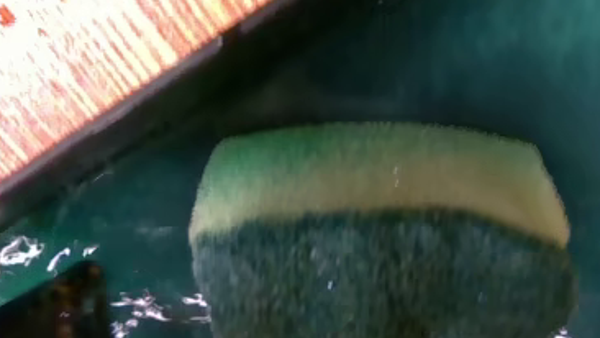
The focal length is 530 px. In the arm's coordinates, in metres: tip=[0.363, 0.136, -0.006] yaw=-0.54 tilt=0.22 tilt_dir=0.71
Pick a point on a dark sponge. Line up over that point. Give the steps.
Dark sponge: pixel (386, 304)
Going straight down, the gripper lands at: (364, 292)
Gap right in the picture ~ 0.001 m
Gap up in the picture ~ 0.011 m, after correcting for the viewing angle (in raw pixels, the point is below the landing spot)
Picture right, in the arm's axes = (cos(yaw), sin(yaw)) = (cos(-0.54), sin(-0.54)) = (0.858, -0.514)
Picture up, in the arm's axes = (-sin(yaw), cos(yaw)) = (0.514, 0.858)
Move = gap right * picture right + gap up * picture up = 0.001 * (0.858, -0.514) + 0.011 * (0.514, 0.858) = (0.007, 0.009) m
New position = tip + move = (0.363, 0.136) + (0.007, 0.009) = (0.370, 0.145) m
Distance to move = sqrt(0.007**2 + 0.009**2) = 0.011 m
Lined up before the move (within 0.02 m)? 0.011 < 0.02, so yes
